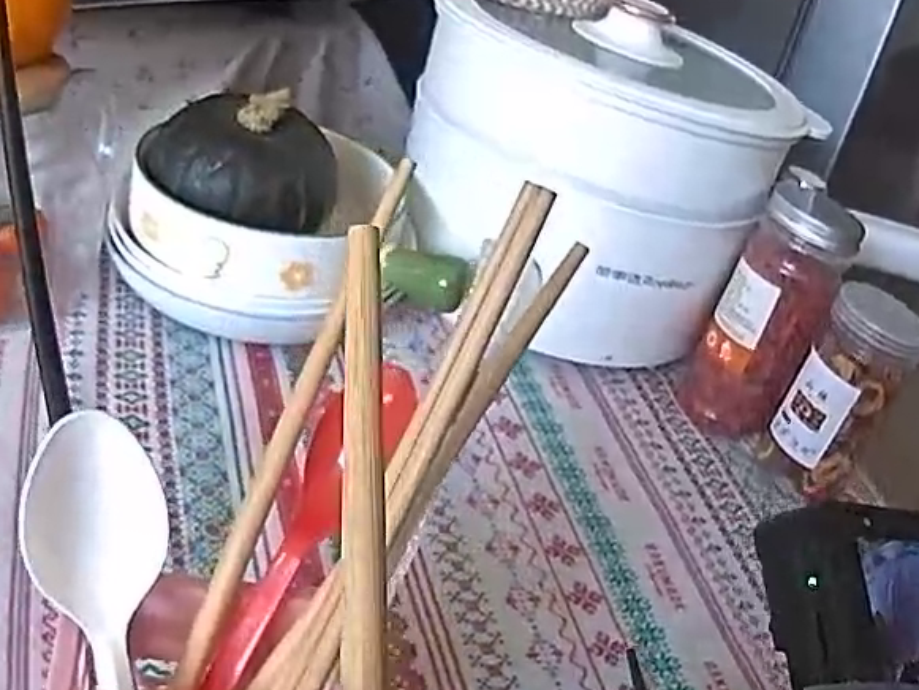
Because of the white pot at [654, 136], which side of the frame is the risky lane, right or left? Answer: Right.
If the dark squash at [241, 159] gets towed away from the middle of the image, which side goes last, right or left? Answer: Right.
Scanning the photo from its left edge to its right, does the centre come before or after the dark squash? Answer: After.
